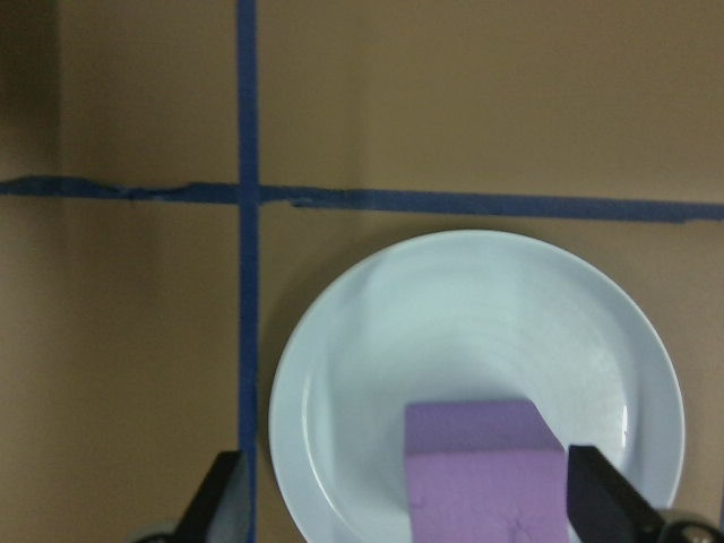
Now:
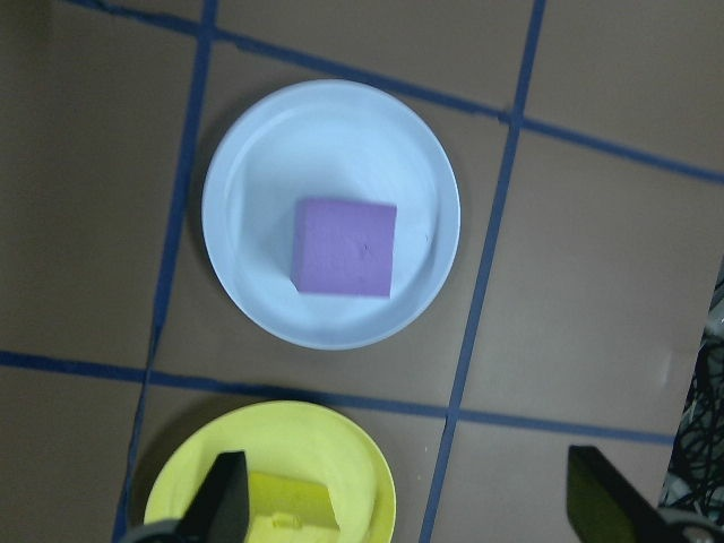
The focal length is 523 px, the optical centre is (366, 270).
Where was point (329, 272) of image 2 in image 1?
out of view
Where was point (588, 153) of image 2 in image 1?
out of view
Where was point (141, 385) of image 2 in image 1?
out of view
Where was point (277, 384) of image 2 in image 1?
out of view
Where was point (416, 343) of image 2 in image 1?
out of view
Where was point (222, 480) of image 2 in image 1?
on the gripper
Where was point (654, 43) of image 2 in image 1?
out of view
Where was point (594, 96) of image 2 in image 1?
out of view
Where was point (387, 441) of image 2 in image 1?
out of view
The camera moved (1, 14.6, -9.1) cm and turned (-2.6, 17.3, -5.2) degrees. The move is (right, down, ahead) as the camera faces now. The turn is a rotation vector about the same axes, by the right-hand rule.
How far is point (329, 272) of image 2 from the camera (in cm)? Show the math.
Match in image 1: out of view, so can't triangulate
Depth by eye ≈ 35.0 cm
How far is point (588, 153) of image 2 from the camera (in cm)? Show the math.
Match in image 1: out of view, so can't triangulate
Depth by eye ≈ 44.4 cm
